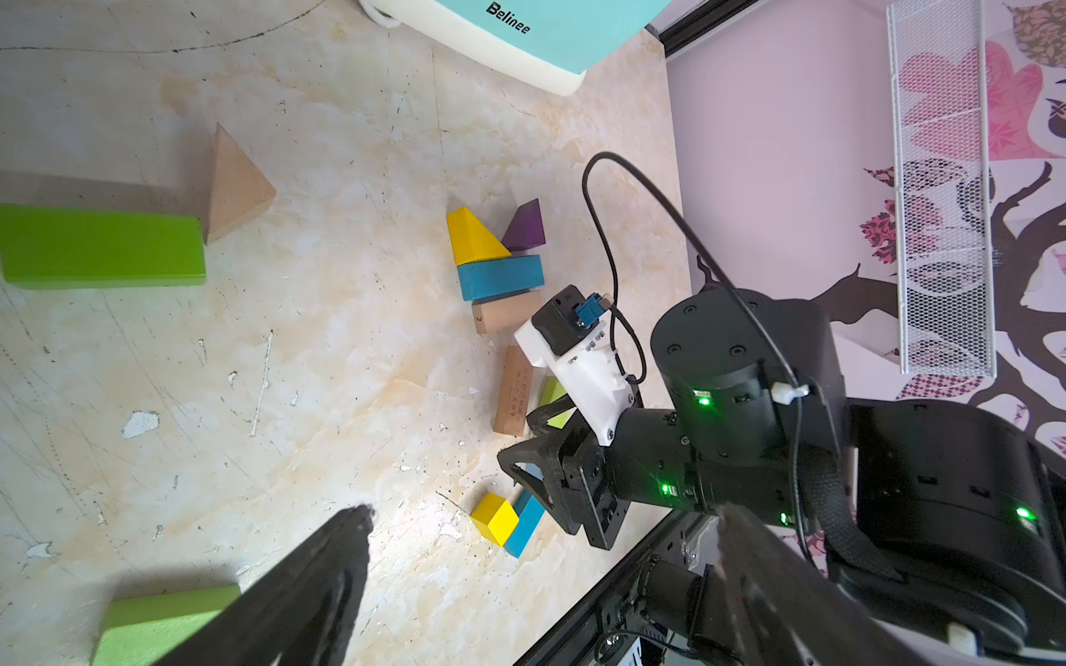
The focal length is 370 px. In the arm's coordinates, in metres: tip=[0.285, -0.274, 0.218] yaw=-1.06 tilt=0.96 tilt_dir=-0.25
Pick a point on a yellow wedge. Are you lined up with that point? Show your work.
Yellow wedge: pixel (470, 237)
Going straight down, the gripper lands at: (315, 442)
Gap right in the image ≈ 0.092 m
Gap up in the image ≈ 0.146 m
Image right, in the arm's axes = (cos(yaw), sin(yaw)) = (cos(-1.06), sin(-1.06)) = (0.489, -0.872)
Image up, in the arm's axes = (-sin(yaw), cos(yaw)) = (0.872, 0.489)
Move = gap right × image right + gap up × image up = 0.092 × (0.489, -0.872) + 0.146 × (0.872, 0.489) = (0.172, -0.009) m
Goal = tip + move = (0.285, -0.274) + (0.172, -0.009) = (0.457, -0.283) m
Distance to move = √(0.172² + (-0.009)²) = 0.172 m
Lined up (within 0.02 m)? 0.172 ≥ 0.02, so no
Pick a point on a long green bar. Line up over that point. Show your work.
Long green bar: pixel (100, 246)
Going straight down, the gripper lands at: (315, 442)
Gap right in the image ≈ -0.099 m
Gap up in the image ≈ 0.091 m
Image right, in the arm's axes = (cos(yaw), sin(yaw)) = (cos(-1.06), sin(-1.06)) = (0.489, -0.872)
Image up, in the arm's axes = (-sin(yaw), cos(yaw)) = (0.872, 0.489)
Move = gap right × image right + gap up × image up = -0.099 × (0.489, -0.872) + 0.091 × (0.872, 0.489) = (0.031, 0.131) m
Goal = tip + move = (0.285, -0.274) + (0.031, 0.131) = (0.316, -0.143) m
Distance to move = √(0.031² + 0.131²) = 0.135 m
Lined up before the move (within 0.02 m)? 0.135 ≥ 0.02, so no
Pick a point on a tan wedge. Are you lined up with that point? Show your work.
Tan wedge: pixel (234, 185)
Going straight down, the gripper lands at: (315, 442)
Gap right in the image ≈ -0.058 m
Gap up in the image ≈ 0.133 m
Image right, in the arm's axes = (cos(yaw), sin(yaw)) = (cos(-1.06), sin(-1.06)) = (0.489, -0.872)
Image up, in the arm's axes = (-sin(yaw), cos(yaw)) = (0.872, 0.489)
Move = gap right × image right + gap up × image up = -0.058 × (0.489, -0.872) + 0.133 × (0.872, 0.489) = (0.088, 0.116) m
Goal = tip + move = (0.285, -0.274) + (0.088, 0.116) = (0.373, -0.158) m
Distance to move = √(0.088² + 0.116²) = 0.146 m
Lined up (within 0.02 m)? 0.146 ≥ 0.02, so no
